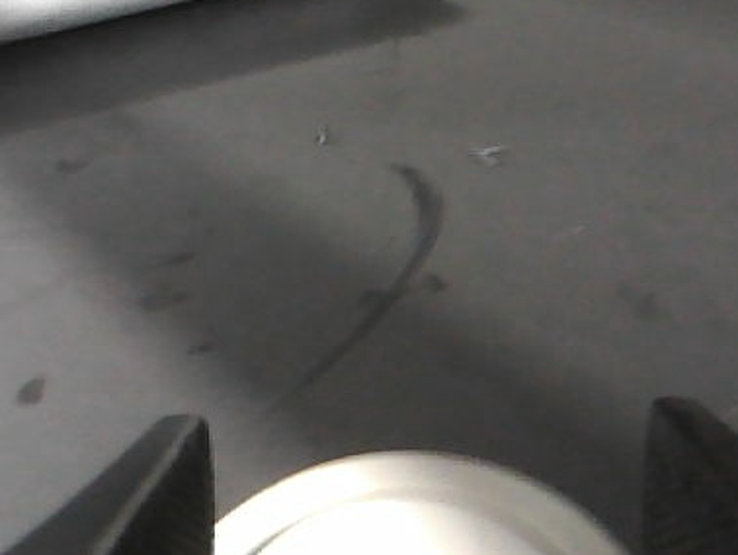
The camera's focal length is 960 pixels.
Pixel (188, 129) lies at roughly 19.3 inches from the camera.
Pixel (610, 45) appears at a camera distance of 22.3 inches.
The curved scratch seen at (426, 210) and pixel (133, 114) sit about 7.2 inches from each other.
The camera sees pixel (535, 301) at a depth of 14.0 inches.
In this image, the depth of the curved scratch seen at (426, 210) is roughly 16.4 inches.
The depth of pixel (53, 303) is 14.6 inches.
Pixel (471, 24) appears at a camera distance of 23.8 inches.
